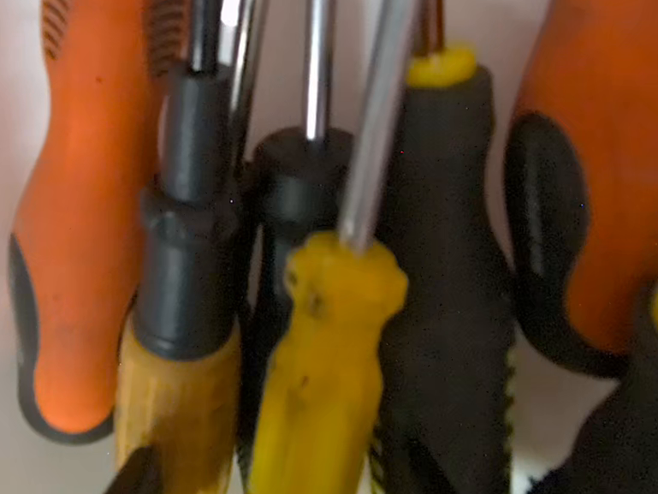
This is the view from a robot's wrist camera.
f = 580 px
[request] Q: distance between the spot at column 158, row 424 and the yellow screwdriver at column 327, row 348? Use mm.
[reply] approximately 30 mm
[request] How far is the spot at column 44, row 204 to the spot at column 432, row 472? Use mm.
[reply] approximately 70 mm
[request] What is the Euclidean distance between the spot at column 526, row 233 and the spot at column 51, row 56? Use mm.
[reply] approximately 72 mm
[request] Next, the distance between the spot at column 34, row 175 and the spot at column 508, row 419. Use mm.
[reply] approximately 84 mm
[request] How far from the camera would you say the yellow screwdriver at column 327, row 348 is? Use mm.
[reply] approximately 83 mm
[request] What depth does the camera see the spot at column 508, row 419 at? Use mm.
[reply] approximately 101 mm
